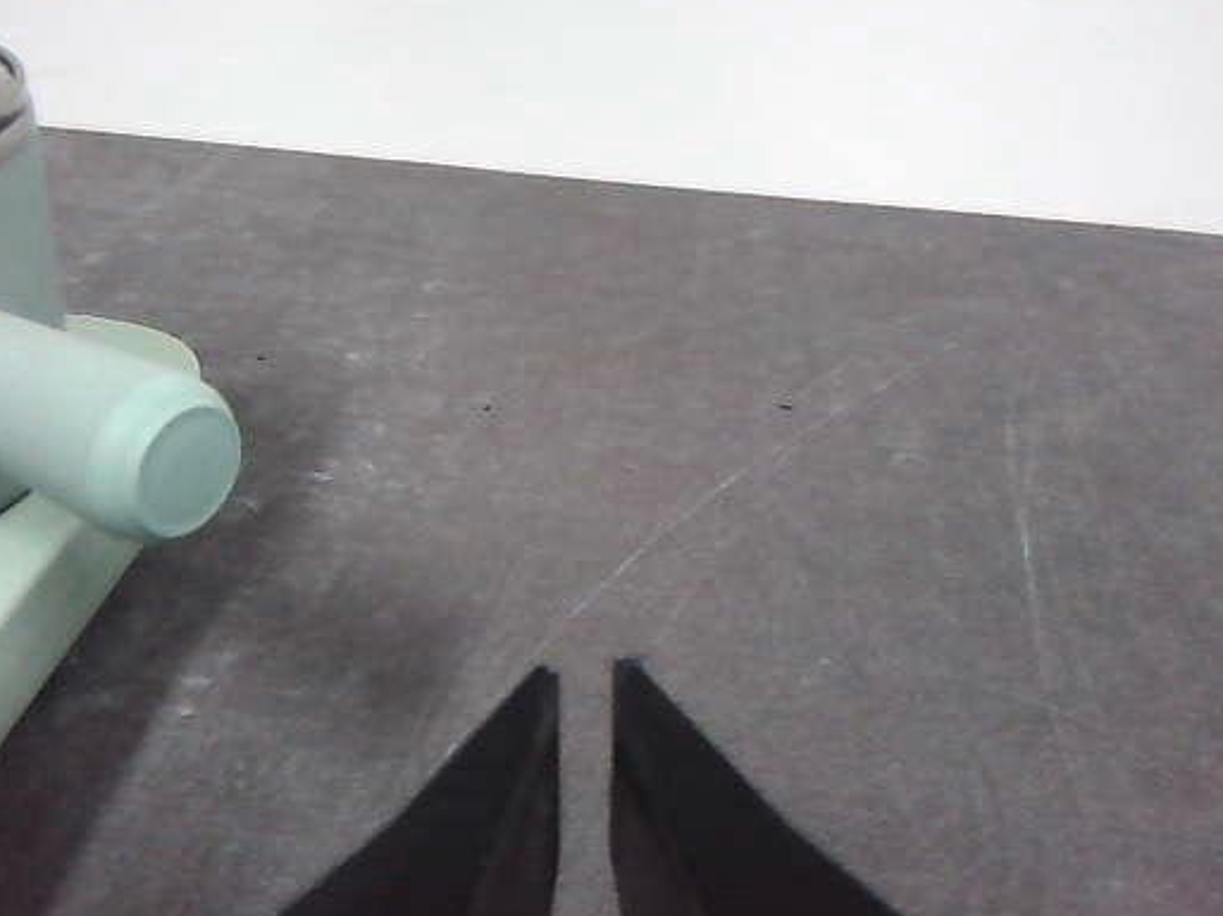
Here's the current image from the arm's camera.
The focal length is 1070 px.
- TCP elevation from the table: 5.1 in
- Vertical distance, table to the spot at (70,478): 4.3 in
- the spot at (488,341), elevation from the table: 0.0 in
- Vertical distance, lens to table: 8.6 in
